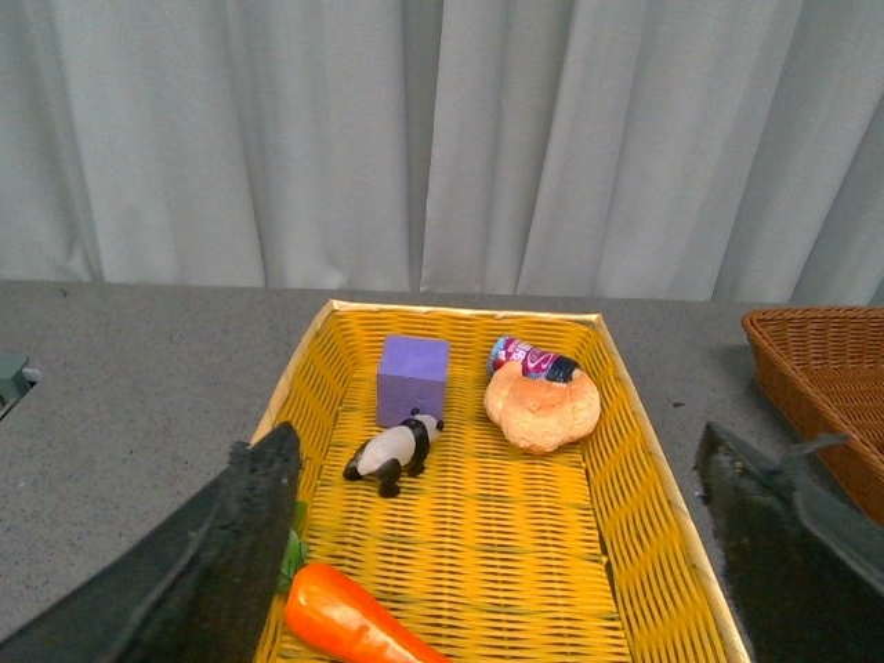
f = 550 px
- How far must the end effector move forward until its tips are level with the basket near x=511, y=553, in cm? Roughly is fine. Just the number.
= 18
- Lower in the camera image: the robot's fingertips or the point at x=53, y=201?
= the robot's fingertips
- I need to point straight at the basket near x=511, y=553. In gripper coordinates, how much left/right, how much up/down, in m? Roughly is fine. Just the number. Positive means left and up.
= -0.04, -0.26
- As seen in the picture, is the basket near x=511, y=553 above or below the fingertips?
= below
